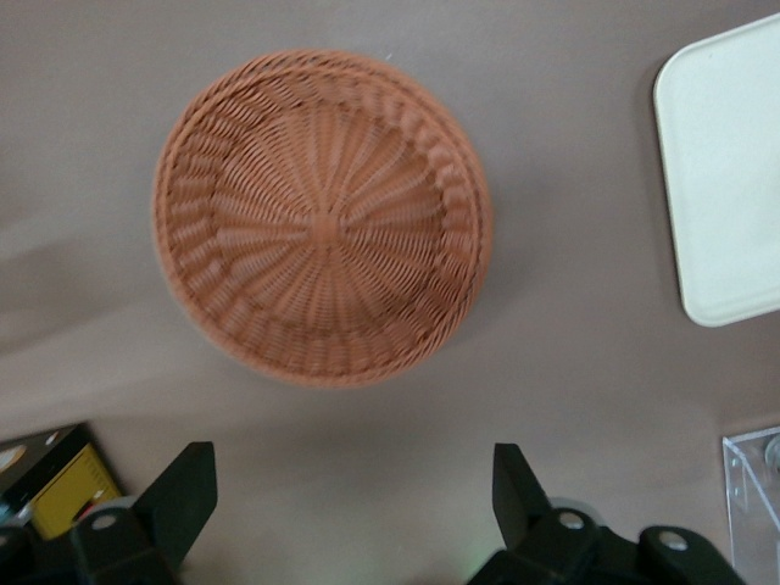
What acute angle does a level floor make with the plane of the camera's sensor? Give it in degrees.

20

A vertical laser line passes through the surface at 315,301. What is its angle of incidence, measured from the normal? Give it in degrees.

1

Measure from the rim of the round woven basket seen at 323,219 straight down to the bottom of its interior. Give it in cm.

5

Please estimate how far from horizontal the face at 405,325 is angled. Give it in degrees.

51

